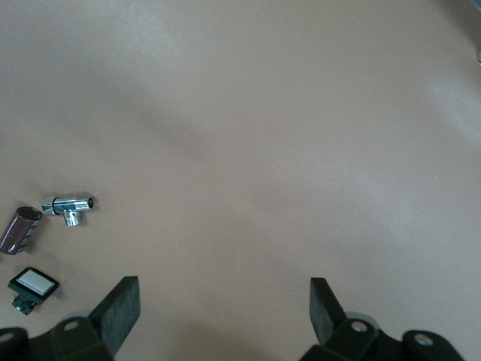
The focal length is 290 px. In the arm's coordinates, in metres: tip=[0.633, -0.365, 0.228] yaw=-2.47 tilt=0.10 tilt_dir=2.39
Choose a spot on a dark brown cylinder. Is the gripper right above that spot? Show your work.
Dark brown cylinder: pixel (19, 231)
Going straight down, the gripper lands at: (232, 197)
Offset right in the picture ~ -0.281 m
Offset up in the picture ~ -0.034 m
Picture right, in the arm's axes = (cos(yaw), sin(yaw)) = (cos(-2.47), sin(-2.47)) = (-0.783, -0.622)
Picture up, in the arm's axes = (-sin(yaw), cos(yaw)) = (0.622, -0.783)
Move = offset right * picture right + offset up * picture up = -0.281 * (-0.783, -0.622) + (-0.034) * (0.622, -0.783) = (0.199, 0.201) m
New position = tip + move = (0.633, -0.365) + (0.199, 0.201) = (0.832, -0.164) m
Length of the move = sqrt(0.199**2 + 0.201**2) = 0.283 m
Lined up (within 0.02 m)? 0.283 >= 0.02, so no
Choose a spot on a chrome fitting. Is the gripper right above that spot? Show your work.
Chrome fitting: pixel (68, 207)
Going straight down, the gripper lands at: (232, 197)
Offset right in the picture ~ -0.214 m
Offset up in the picture ~ -0.004 m
Picture right, in the arm's axes = (cos(yaw), sin(yaw)) = (cos(-2.47), sin(-2.47)) = (-0.783, -0.622)
Picture up, in the arm's axes = (-sin(yaw), cos(yaw)) = (0.622, -0.783)
Move = offset right * picture right + offset up * picture up = -0.214 * (-0.783, -0.622) + (-0.004) * (0.622, -0.783) = (0.165, 0.136) m
New position = tip + move = (0.633, -0.365) + (0.165, 0.136) = (0.798, -0.229) m
Length of the move = sqrt(0.165**2 + 0.136**2) = 0.214 m
Lined up (within 0.02 m)? 0.214 >= 0.02, so no
